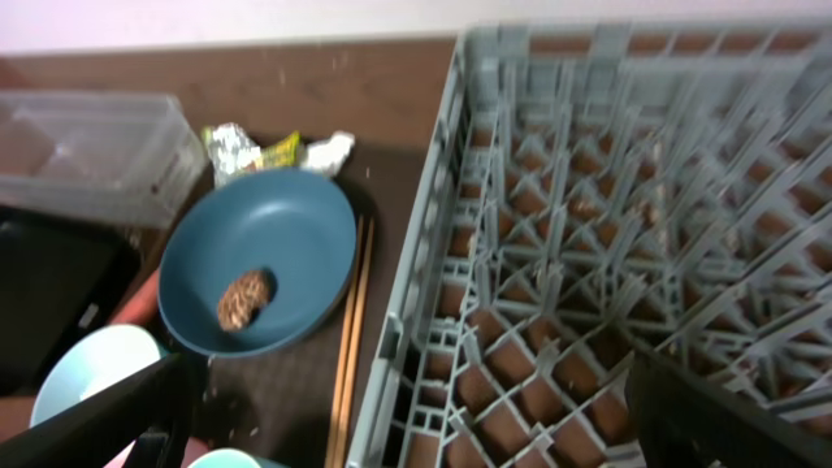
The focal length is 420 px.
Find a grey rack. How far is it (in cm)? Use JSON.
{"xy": [671, 104], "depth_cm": 43.8}
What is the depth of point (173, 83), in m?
0.665
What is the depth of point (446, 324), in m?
0.368
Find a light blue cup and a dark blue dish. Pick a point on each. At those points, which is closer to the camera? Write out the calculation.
Light blue cup: at (120, 350), depth ≈ 39.0 cm
Dark blue dish: at (273, 222), depth ≈ 46.8 cm
Depths: 39.0 < 46.8
Closer: light blue cup
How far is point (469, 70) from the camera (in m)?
0.454
